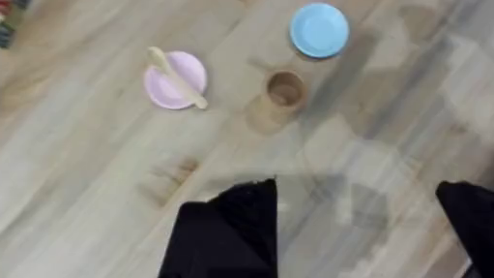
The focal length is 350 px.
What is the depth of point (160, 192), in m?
0.45
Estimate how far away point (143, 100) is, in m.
0.47
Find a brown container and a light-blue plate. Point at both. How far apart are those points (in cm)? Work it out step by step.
Brown container: pixel (280, 94), depth ≈ 45.5 cm
Light-blue plate: pixel (319, 30), depth ≈ 48.6 cm
Offset in the image plane ≈ 10.8 cm
Depth offset = 48.6 - 45.5 = 3.1 cm
Total distance = √(offset in the image plane² + depth offset²) = √(10.8² + 3.1²) = 11.2 cm
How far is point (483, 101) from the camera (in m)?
0.49
